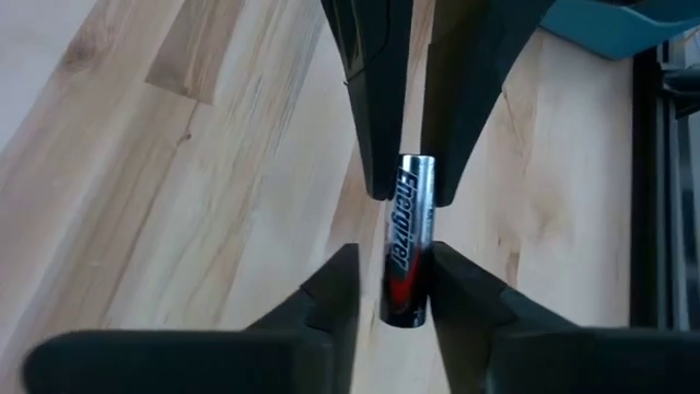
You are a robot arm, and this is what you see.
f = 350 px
direction to move the teal bin near column 614, row 31 to reach the battery near column 411, row 204, left or right: left
Sliding the battery near column 411, row 204 over to the teal bin near column 614, row 31 would move it in the image in this vertical direction: up.
Compared with the teal bin near column 614, row 31, the battery near column 411, row 204 is, in distance from the camera, closer.
